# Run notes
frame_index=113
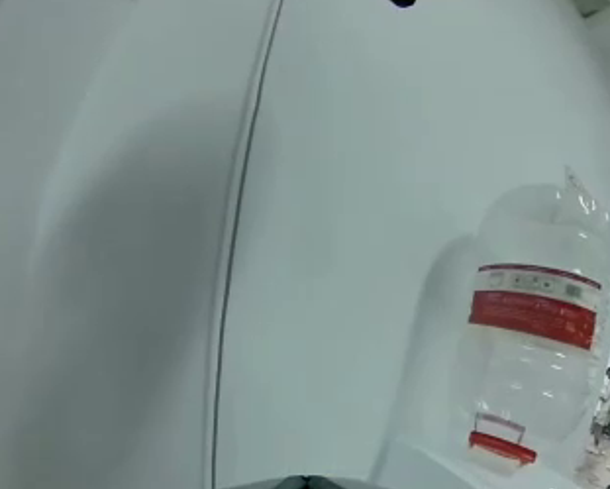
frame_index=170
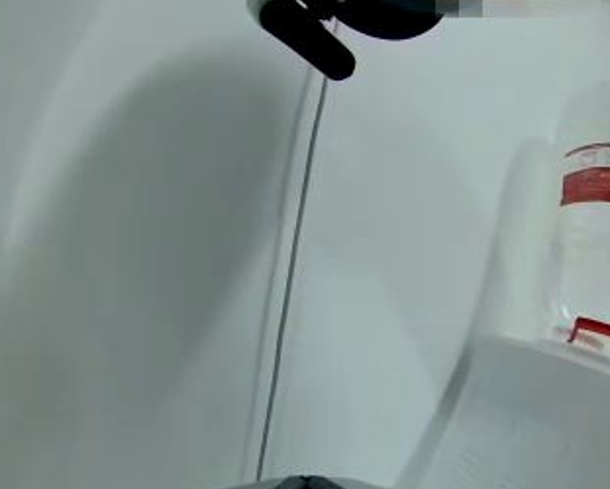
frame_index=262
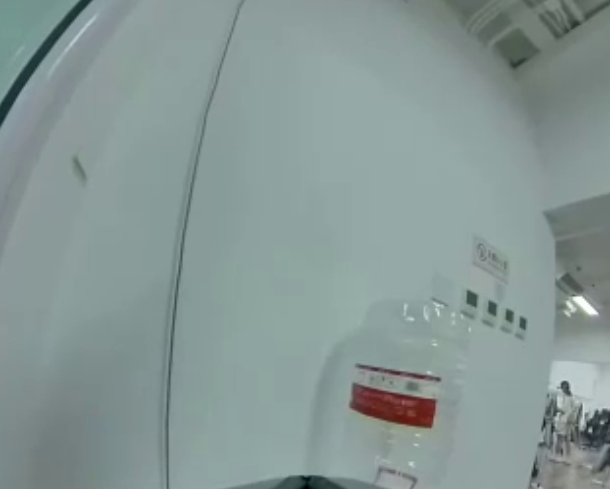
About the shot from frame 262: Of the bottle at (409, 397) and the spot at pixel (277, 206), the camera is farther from the spot at pixel (277, 206).
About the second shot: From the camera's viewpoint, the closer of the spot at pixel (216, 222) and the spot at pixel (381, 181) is the spot at pixel (216, 222).
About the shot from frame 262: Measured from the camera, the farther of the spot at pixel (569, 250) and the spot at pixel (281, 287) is the spot at pixel (569, 250).
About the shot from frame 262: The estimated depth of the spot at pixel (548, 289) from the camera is 119 cm.
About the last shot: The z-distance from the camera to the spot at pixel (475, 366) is 84 cm.
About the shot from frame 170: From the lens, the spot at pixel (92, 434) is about 23 cm away.
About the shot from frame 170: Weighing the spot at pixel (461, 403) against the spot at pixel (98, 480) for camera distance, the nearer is the spot at pixel (98, 480).
